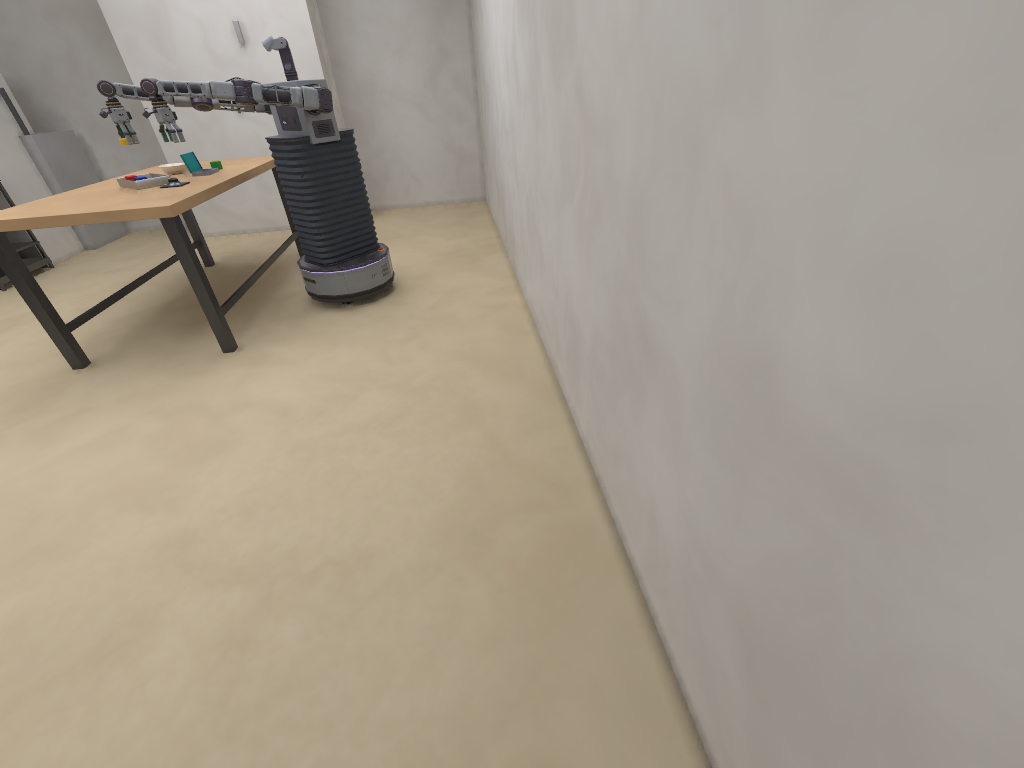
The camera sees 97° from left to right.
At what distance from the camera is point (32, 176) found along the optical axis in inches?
157.90

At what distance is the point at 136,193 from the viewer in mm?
2373

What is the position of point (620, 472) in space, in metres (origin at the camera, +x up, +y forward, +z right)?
(-0.252, 1.288, 0.309)

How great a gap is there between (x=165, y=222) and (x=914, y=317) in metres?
2.70

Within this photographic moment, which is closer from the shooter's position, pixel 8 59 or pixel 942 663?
pixel 942 663

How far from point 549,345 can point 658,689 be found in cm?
148.6

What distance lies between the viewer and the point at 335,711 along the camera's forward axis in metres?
1.02

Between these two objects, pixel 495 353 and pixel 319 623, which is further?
pixel 495 353

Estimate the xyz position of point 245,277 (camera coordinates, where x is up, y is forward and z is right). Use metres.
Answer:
(0.832, 3.538, -2.083)

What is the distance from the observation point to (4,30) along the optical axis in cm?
401.9

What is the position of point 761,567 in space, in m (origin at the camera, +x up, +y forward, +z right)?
(-0.265, 0.653, 0.360)

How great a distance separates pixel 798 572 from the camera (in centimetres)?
57.4

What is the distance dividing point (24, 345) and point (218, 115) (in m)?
2.61

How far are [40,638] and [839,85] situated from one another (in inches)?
78.59

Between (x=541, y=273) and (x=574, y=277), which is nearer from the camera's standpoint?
(x=574, y=277)

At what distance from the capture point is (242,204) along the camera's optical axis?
4.53 m

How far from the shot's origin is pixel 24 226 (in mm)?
2010

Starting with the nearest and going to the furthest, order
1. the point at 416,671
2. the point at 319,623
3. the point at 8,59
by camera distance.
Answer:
the point at 416,671 → the point at 319,623 → the point at 8,59

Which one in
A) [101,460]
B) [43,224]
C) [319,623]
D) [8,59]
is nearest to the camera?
[319,623]

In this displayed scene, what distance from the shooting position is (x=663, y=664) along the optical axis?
106.8 centimetres

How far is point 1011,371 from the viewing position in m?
0.32

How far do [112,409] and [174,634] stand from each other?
142.8 cm

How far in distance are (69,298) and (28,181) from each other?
1.59 metres
